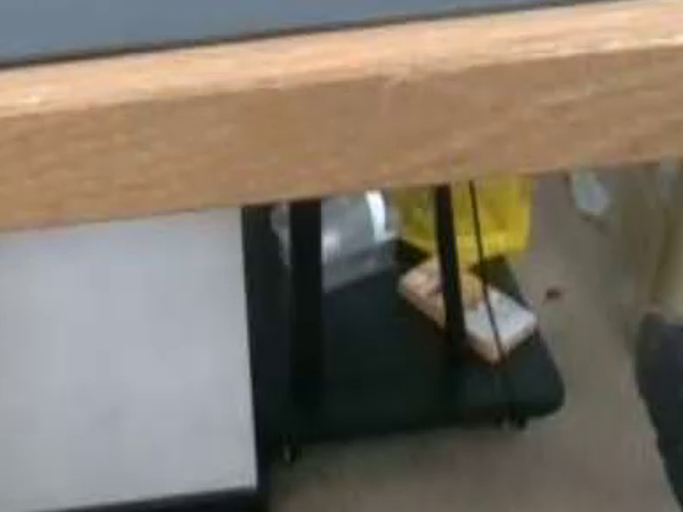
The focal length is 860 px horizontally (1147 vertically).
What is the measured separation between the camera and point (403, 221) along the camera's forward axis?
1.45 meters

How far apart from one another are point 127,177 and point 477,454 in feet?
3.63

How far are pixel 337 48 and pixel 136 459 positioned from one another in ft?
3.12

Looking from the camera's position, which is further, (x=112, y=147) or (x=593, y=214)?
(x=593, y=214)

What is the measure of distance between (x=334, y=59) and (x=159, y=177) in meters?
0.04

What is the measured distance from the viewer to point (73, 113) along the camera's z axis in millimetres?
189

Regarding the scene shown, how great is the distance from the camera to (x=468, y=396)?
49.02 inches

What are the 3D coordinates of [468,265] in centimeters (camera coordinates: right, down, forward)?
(19.4, 1.4, 139.0)

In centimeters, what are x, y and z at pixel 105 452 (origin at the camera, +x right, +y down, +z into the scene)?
(-30.6, 19.0, 107.7)

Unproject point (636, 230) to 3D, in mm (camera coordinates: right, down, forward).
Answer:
(512, -30, 1600)

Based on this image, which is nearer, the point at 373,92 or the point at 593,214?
the point at 373,92

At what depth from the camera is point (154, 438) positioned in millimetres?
1076

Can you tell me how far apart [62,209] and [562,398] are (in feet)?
3.71

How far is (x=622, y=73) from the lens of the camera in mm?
204

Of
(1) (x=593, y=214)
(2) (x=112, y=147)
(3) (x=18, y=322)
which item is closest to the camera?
(2) (x=112, y=147)

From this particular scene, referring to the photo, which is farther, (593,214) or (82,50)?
(593,214)

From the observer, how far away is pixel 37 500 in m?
1.09

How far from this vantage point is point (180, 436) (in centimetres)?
108.2

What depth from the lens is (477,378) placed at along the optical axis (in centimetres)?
126.5

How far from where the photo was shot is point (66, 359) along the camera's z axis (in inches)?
39.91

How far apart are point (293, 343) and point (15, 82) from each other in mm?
1047

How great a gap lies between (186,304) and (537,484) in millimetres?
530

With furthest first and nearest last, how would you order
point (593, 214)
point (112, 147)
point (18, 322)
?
point (593, 214) > point (18, 322) > point (112, 147)
